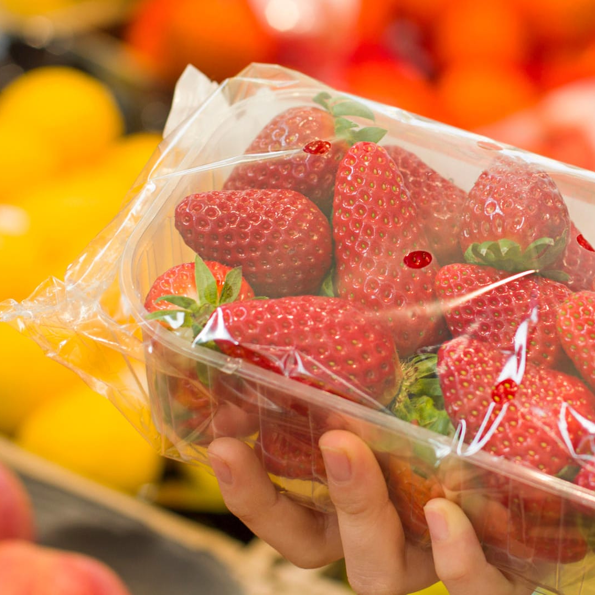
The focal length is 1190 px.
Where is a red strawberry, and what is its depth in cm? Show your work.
Location: (385, 248)
Edges: (353, 146), (416, 349)
Size in pixels = sqrt((416 - 353)^2 + (349 - 146)^2) = 213 px
Real size: about 5.6 cm
Distance = focal length * real size / size in pixels = 1190 * 5.6 / 213 = 31.3 cm
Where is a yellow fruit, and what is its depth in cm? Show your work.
Location: (91, 440)
Edges: (30, 414), (160, 472)
Size in pixels = sqrt((160 - 30)^2 + (472 - 414)^2) = 142 px
Real size: about 6.4 cm
Distance = focal length * real size / size in pixels = 1190 * 6.4 / 142 = 53.6 cm
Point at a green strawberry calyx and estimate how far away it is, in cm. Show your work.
Location: (516, 254)
Edges: (463, 255), (564, 249)
Size in pixels = sqrt((564 - 463)^2 + (255 - 249)^2) = 101 px
Real size: about 2.7 cm
Distance = focal length * real size / size in pixels = 1190 * 2.7 / 101 = 31.8 cm
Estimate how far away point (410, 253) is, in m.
0.314
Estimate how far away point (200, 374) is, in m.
0.302
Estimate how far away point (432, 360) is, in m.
0.305
